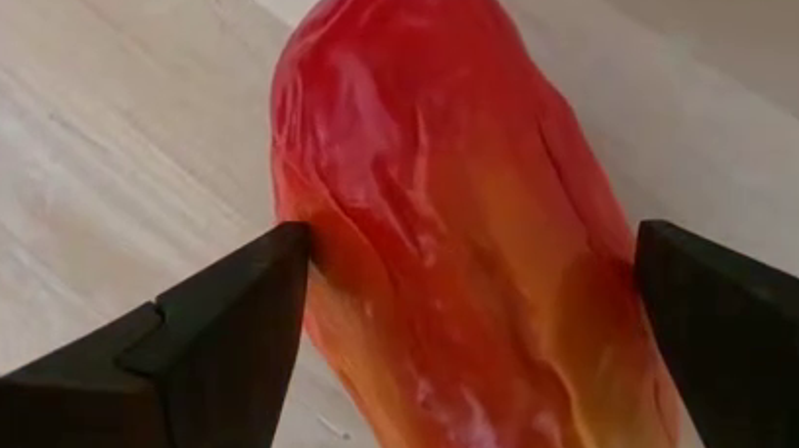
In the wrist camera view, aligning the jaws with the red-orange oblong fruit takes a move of 0.0cm right and 0.8cm down.
